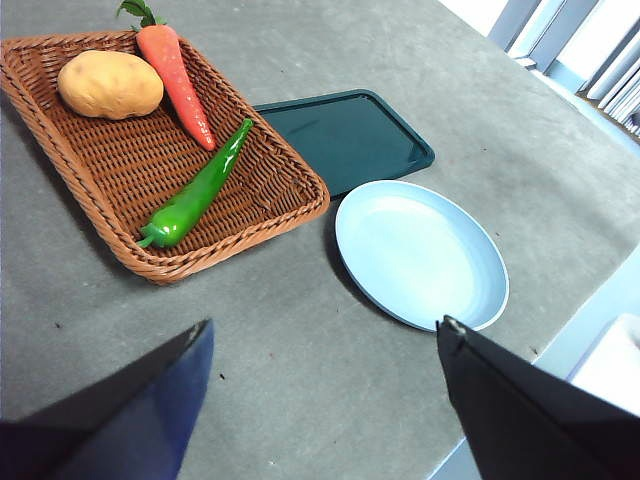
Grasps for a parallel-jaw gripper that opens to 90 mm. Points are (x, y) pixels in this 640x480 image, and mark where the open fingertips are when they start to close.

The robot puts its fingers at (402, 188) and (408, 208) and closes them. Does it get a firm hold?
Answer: Yes

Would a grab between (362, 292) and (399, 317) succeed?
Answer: No

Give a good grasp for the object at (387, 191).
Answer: [[466, 294], [505, 325]]

